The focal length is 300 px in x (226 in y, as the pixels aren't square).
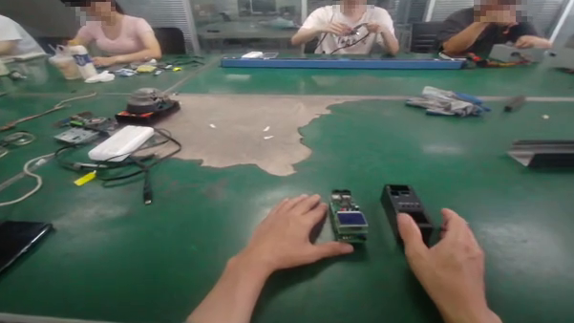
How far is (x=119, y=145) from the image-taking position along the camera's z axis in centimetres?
65.9

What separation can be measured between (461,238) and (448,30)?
73.20 inches

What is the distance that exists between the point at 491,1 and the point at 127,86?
6.372 ft

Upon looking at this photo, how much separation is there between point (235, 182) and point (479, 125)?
706 millimetres

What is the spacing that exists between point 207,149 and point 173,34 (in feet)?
6.194

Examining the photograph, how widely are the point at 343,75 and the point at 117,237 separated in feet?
4.677

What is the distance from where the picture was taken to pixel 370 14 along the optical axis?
5.074 ft

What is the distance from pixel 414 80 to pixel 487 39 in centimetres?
62.5

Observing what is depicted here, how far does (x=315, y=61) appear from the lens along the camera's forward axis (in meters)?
1.379

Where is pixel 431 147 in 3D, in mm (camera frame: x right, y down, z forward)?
(331, -44, 682)

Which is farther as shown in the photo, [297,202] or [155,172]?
[155,172]

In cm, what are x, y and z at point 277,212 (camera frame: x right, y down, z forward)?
(-1.4, 9.6, 45.6)

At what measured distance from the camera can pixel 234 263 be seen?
0.379 meters

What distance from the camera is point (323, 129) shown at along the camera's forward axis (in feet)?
2.522

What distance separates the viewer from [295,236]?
40.1cm

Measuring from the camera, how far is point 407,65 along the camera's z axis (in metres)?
1.345

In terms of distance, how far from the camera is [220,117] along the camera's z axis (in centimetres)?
85.0

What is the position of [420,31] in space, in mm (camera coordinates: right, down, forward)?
(1022, -1293, 2064)

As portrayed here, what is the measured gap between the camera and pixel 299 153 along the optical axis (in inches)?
26.14
